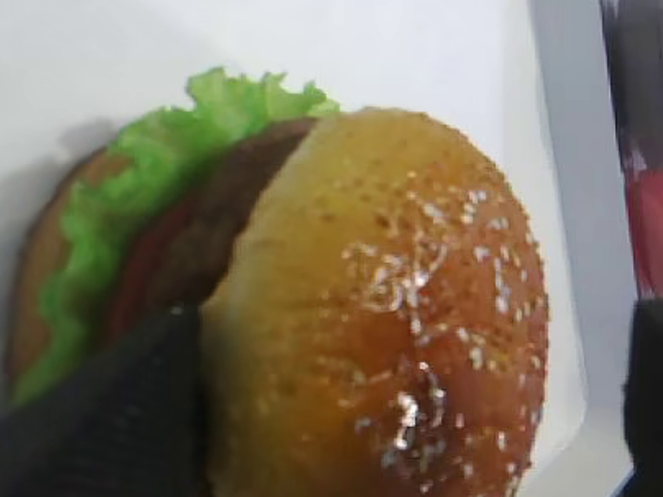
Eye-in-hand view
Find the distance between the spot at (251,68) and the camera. ~19 cm
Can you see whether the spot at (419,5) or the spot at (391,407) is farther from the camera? the spot at (419,5)
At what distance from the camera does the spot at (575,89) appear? ~29 cm
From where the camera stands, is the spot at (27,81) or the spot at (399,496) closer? the spot at (399,496)
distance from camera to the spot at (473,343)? ~12 cm
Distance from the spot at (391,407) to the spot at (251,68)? ~11 cm
